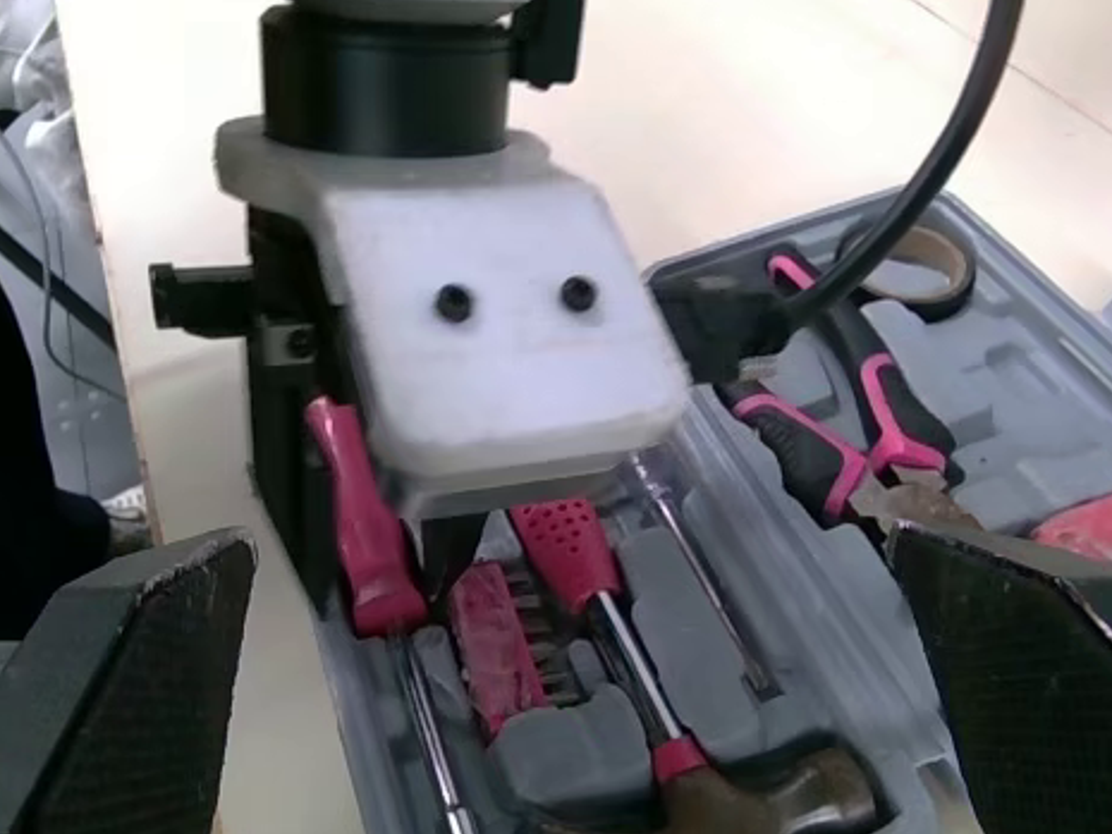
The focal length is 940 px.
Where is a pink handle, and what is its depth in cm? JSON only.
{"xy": [563, 534], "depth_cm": 25.8}
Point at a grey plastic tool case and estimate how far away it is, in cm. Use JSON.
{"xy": [1067, 407], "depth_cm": 27.1}
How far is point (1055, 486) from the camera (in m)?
0.250
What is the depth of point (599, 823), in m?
0.214
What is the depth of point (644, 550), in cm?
25.5
